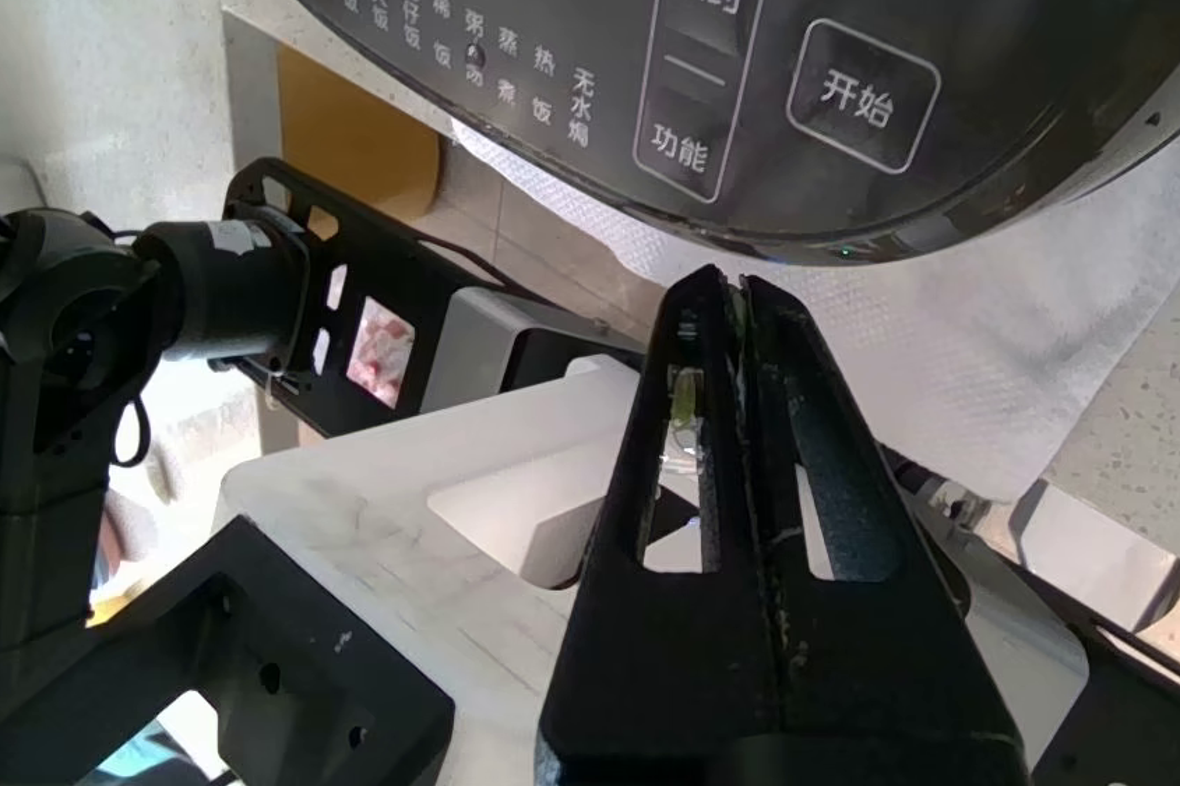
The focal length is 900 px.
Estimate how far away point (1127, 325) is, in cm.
32.1
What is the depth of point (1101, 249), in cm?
31.6
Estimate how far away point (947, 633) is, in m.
0.080
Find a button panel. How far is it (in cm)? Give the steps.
Pixel: (813, 46)
Edges: (794, 70), (926, 125)
Span in the image = √((926 − 794)² + (125 − 70)²) = 143 px
Actual span ≈ 2.2 cm
Distance from the camera = focal length × actual span / span in the image = 900 × 2.2 / 143 = 13.8 cm
